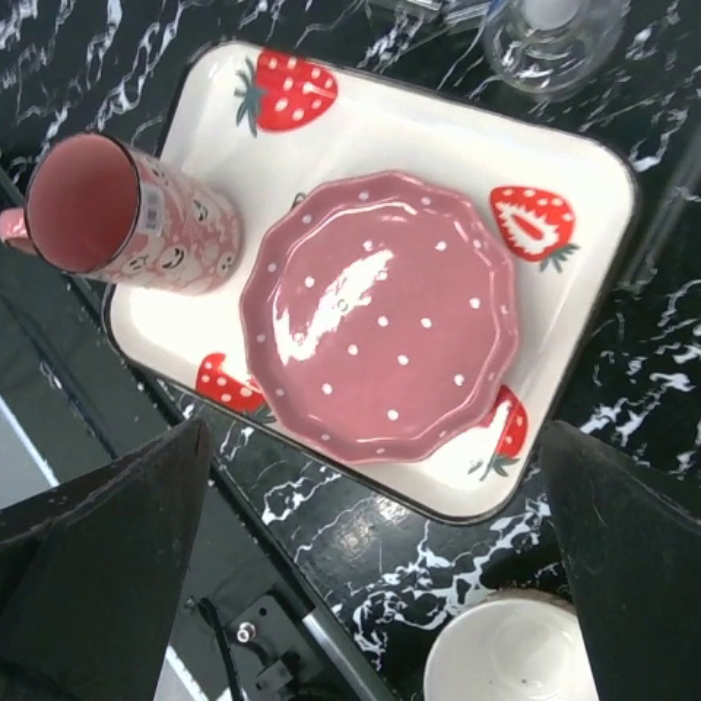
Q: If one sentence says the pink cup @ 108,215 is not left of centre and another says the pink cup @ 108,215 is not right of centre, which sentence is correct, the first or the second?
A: The second.
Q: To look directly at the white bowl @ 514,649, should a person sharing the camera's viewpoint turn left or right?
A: Right.
